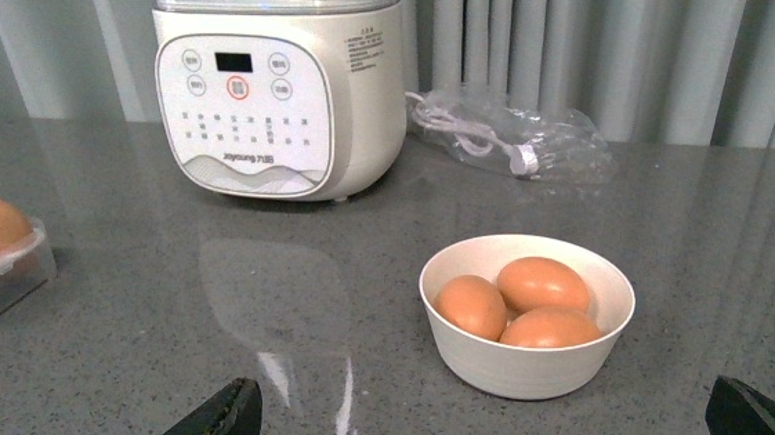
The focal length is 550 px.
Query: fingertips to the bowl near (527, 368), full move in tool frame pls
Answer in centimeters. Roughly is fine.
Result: right by 4 cm, down by 11 cm, forward by 13 cm
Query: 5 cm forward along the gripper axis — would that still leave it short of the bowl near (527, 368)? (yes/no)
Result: yes
